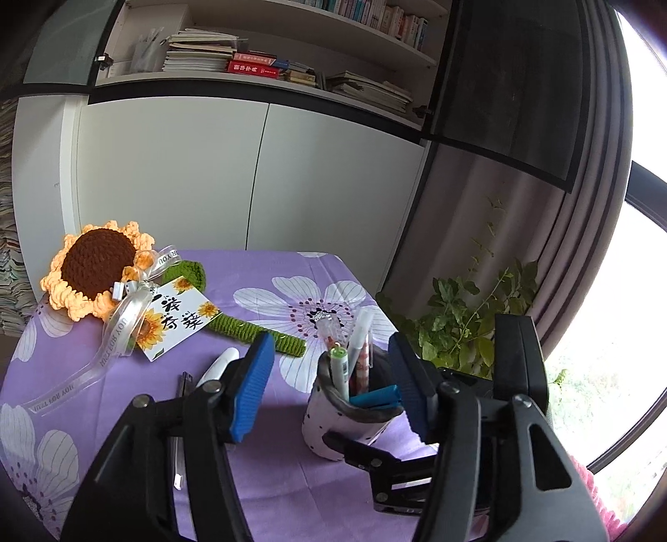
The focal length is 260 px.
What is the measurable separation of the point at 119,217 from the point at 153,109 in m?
0.29

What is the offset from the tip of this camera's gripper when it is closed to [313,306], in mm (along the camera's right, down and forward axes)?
(-32, 16, 250)

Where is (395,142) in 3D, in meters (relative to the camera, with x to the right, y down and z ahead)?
(0.185, -0.397, 0.696)

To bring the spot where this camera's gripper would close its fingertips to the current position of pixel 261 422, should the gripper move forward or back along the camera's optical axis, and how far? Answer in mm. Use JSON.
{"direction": "forward", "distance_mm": 73}

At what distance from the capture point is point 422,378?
7.6cm

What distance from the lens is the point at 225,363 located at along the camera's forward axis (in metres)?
0.23

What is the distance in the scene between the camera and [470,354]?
0.59m

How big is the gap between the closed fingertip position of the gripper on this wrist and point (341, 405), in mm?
50

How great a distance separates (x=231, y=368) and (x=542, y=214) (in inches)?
28.88

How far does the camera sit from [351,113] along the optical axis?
24.25 inches

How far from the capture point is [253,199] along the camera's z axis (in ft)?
2.06

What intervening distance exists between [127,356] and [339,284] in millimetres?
355

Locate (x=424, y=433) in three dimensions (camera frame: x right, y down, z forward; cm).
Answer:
(2.7, 4.9, 6.3)

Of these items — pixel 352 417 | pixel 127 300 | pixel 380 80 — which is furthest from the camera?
pixel 380 80

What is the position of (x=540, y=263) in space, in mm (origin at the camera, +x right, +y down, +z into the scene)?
(538, -24, 513)

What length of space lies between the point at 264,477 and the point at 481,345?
57.8 cm

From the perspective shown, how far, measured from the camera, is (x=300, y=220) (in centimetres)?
72.1

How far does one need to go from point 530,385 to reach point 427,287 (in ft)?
2.68

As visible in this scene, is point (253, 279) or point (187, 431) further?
point (253, 279)

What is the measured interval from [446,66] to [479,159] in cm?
35.5

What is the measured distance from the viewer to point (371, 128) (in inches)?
25.34

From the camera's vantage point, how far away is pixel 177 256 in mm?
310

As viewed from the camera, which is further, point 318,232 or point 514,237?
point 318,232

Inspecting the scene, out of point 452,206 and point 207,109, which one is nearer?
point 207,109

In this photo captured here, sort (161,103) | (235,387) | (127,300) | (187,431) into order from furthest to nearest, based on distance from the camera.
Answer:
1. (161,103)
2. (127,300)
3. (235,387)
4. (187,431)

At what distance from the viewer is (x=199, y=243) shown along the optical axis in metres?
0.62

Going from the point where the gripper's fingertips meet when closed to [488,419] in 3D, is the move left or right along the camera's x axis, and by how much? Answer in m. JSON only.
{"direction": "right", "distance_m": 0.048}
